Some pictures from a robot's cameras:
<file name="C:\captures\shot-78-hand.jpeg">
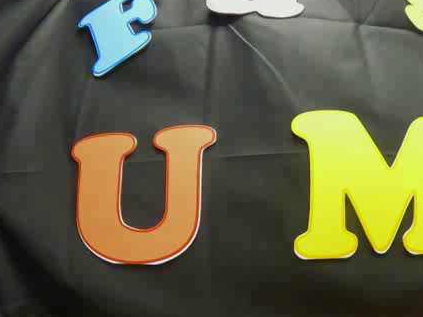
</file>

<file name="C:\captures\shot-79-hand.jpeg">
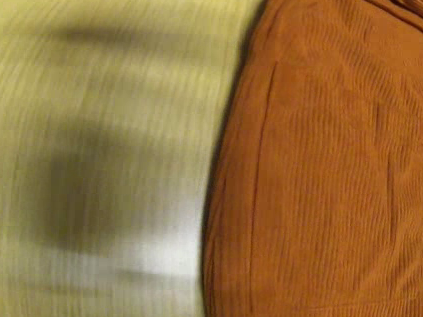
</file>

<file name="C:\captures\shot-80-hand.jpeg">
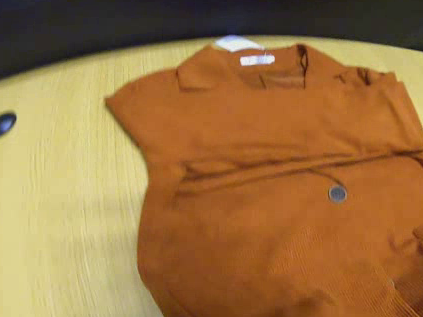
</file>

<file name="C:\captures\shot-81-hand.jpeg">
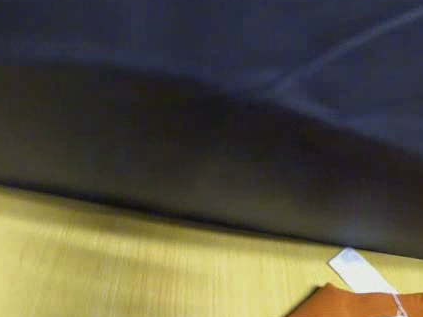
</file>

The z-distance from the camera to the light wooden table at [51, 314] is 175 mm.
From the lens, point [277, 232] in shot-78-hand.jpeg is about 534 mm away.
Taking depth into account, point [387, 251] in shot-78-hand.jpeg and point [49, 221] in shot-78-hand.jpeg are 697 mm apart.
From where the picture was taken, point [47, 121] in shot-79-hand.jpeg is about 132 mm away.
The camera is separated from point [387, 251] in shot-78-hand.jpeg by 470 mm.
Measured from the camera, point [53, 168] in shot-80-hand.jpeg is 367 mm away.
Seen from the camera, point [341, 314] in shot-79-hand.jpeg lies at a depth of 142 mm.
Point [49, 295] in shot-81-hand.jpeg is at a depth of 185 mm.
